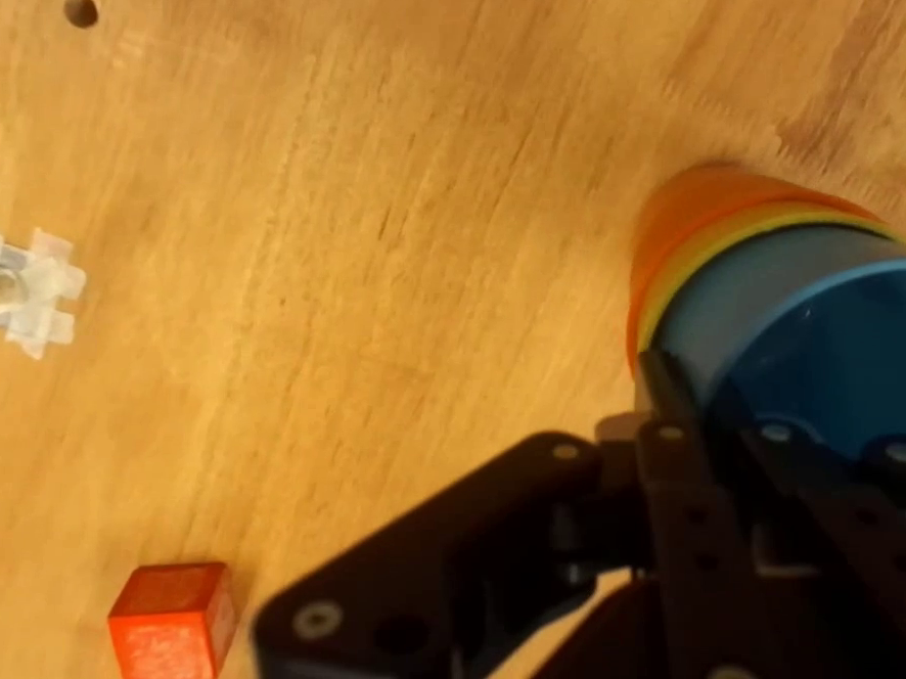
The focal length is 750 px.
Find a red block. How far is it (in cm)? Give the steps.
Pixel: (171, 616)
Opposite edges: (108, 620), (236, 620)
Apparent span = 236 - 108 = 128 px
Actual span ≈ 4.9 cm
Distance = focal length × actual span / apparent span = 750 × 4.9 / 128 = 28.7 cm
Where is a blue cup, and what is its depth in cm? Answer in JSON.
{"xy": [844, 334], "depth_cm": 20.7}
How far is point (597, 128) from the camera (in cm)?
25.9
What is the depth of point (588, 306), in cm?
28.4
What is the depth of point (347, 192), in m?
0.260
